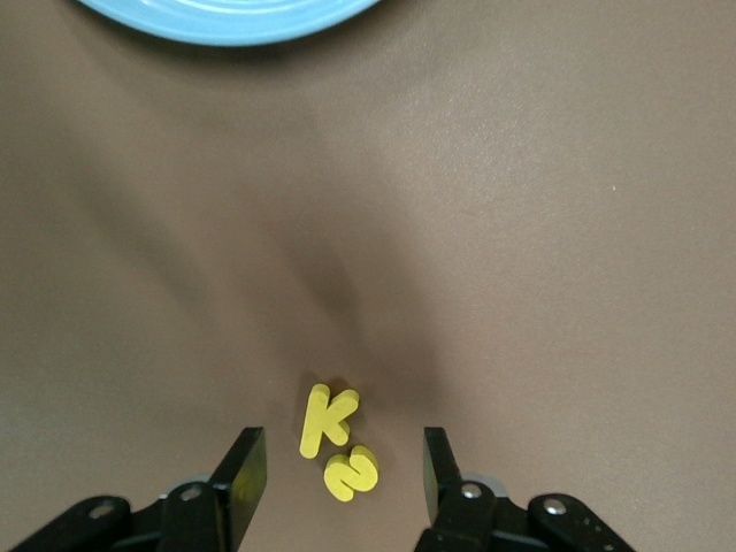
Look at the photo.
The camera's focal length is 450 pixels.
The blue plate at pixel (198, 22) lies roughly 0.159m from the fingertips.
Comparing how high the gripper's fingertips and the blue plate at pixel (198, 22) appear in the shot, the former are lower.
